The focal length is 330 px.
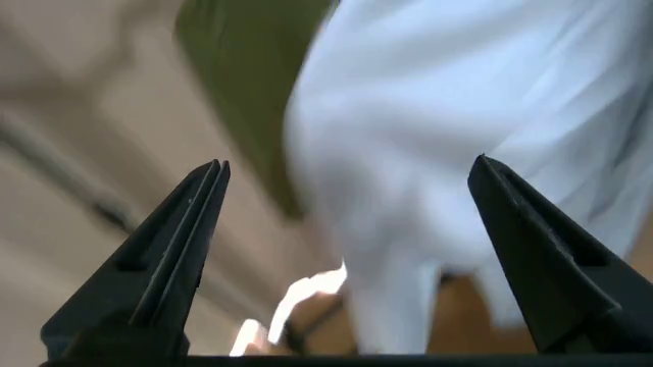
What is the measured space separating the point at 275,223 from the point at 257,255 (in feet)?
0.54

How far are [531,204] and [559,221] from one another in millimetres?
12

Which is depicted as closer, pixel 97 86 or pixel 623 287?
pixel 623 287

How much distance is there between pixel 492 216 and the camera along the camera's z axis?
143 mm

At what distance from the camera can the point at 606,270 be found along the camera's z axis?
97 mm

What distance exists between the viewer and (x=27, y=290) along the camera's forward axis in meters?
0.69

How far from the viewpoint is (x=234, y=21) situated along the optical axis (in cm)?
49.5

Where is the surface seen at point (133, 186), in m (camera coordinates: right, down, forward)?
(-0.378, 0.008, 0.656)

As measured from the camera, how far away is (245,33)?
1.655 ft

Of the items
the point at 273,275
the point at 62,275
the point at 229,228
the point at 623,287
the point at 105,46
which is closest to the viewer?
the point at 623,287

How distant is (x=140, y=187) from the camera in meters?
0.67

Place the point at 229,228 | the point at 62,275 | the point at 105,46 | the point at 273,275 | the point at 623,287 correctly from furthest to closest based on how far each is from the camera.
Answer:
the point at 273,275 → the point at 229,228 → the point at 62,275 → the point at 105,46 → the point at 623,287

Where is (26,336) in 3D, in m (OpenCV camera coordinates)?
(-0.666, 0.348, 0.739)

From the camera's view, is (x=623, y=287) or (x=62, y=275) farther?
(x=62, y=275)

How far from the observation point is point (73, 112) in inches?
21.98

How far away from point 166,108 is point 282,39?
0.961 feet

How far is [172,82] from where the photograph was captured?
58.1cm

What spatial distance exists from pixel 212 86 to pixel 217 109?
0.05m

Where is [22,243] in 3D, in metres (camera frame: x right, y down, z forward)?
(-0.534, 0.109, 0.585)

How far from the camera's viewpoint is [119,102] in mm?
611

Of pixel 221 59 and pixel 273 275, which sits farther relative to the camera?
pixel 273 275

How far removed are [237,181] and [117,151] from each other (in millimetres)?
255

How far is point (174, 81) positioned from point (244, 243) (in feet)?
1.75
